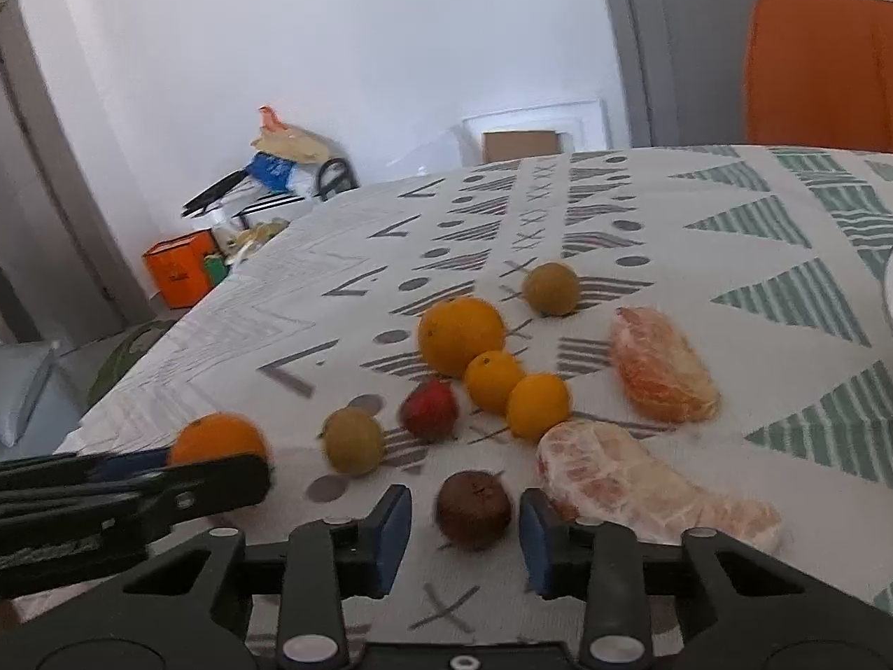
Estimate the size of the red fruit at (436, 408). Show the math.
Actual size ~ 2.3 cm
Edge pixels: (412, 433), (453, 392)
Size in pixels = sqrt((453 - 412)**2 + (433 - 392)**2) = 58 px
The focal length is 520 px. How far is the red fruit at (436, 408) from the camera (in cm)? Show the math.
Distance from the camera = focal length * actual size / size in pixels = 520 * 2.3 / 58 = 20.6 cm
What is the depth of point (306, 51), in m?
1.53
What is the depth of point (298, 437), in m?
0.23
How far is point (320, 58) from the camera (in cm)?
154.1
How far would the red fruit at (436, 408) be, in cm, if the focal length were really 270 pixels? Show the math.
Distance from the camera = focal length * actual size / size in pixels = 270 * 2.3 / 58 = 10.7 cm
